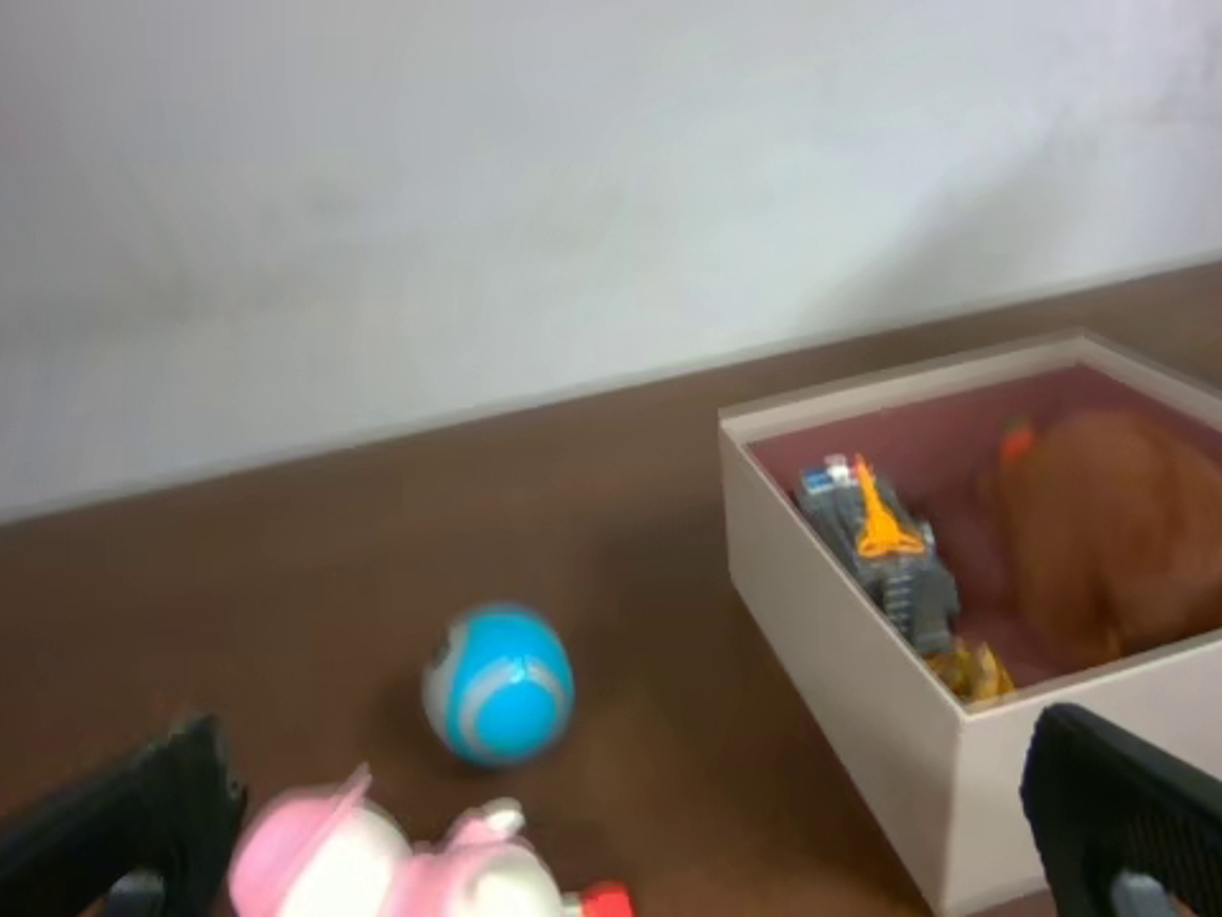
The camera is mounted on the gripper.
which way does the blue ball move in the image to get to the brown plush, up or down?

up

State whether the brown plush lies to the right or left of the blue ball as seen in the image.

right

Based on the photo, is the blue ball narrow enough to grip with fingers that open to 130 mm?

yes

